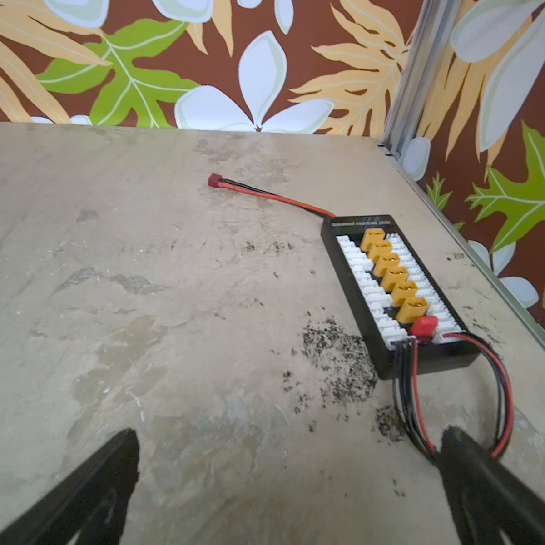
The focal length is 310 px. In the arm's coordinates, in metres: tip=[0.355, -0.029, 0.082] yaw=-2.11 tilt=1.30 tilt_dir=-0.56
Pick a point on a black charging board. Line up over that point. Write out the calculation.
Black charging board: pixel (397, 293)
Where the gripper would land: (272, 507)
Error right in the picture ≈ 0.080 m
Error up in the picture ≈ 0.114 m
Picture right, in the arm's axes = (cos(yaw), sin(yaw)) = (cos(-2.11), sin(-2.11)) = (-0.513, -0.858)
Picture up, in the arm's axes = (-sin(yaw), cos(yaw)) = (0.858, -0.513)
Move = error right × picture right + error up × picture up = 0.080 × (-0.513, -0.858) + 0.114 × (0.858, -0.513) = (0.057, -0.127) m
New position = tip + move = (0.355, -0.029) + (0.057, -0.127) = (0.412, -0.156) m
Length of the move = √(0.057² + (-0.127)²) = 0.139 m
Lined up before the move (within 0.02 m)? 0.139 ≥ 0.02, so no
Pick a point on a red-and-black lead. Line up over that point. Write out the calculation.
Red-and-black lead: pixel (268, 195)
Where the gripper would land: (272, 507)
Error right in the picture ≈ -0.018 m
Error up in the picture ≈ 0.246 m
Picture right, in the arm's axes = (cos(yaw), sin(yaw)) = (cos(-2.11), sin(-2.11)) = (-0.513, -0.858)
Picture up, in the arm's axes = (-sin(yaw), cos(yaw)) = (0.858, -0.513)
Move = error right × picture right + error up × picture up = -0.018 × (-0.513, -0.858) + 0.246 × (0.858, -0.513) = (0.220, -0.111) m
New position = tip + move = (0.355, -0.029) + (0.220, -0.111) = (0.575, -0.140) m
Length of the move = √(0.220² + (-0.111)²) = 0.246 m
Lined up before the move (within 0.02 m)? 0.246 ≥ 0.02, so no
